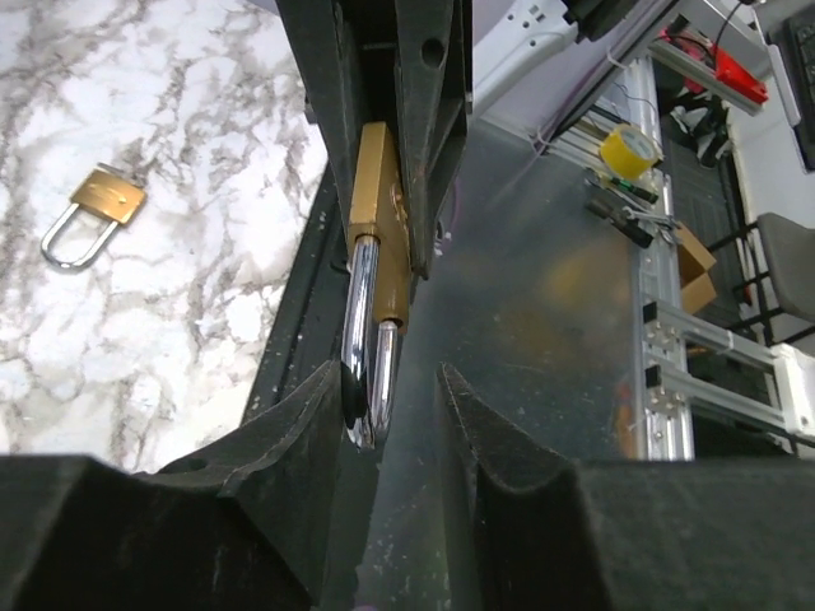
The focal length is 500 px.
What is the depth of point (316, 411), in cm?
10.4
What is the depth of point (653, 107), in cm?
104.5
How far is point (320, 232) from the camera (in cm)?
62.1
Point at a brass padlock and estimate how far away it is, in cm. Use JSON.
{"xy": [108, 196], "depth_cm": 51.9}
